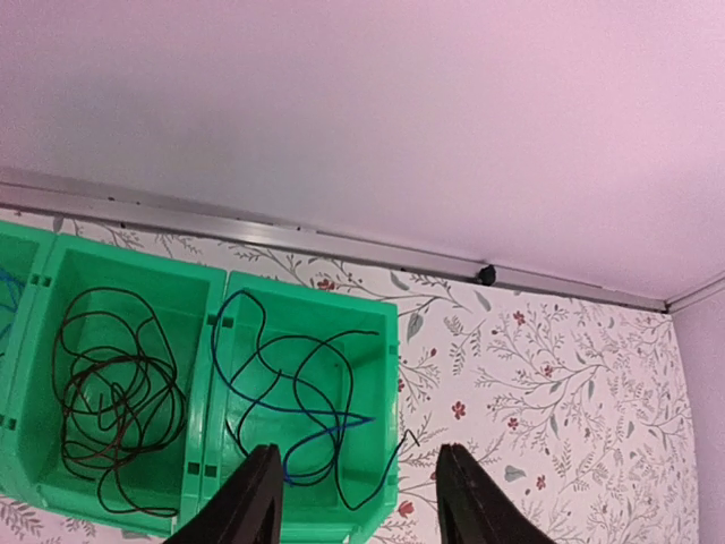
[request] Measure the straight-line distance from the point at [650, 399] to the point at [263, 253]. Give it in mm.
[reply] 626mm.
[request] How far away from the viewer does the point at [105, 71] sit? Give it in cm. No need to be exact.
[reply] 19cm.
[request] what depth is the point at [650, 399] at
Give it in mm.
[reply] 483mm.
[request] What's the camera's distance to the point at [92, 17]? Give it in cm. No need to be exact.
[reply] 16cm.
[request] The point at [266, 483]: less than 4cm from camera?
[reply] No.
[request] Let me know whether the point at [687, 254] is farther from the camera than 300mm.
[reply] Yes.
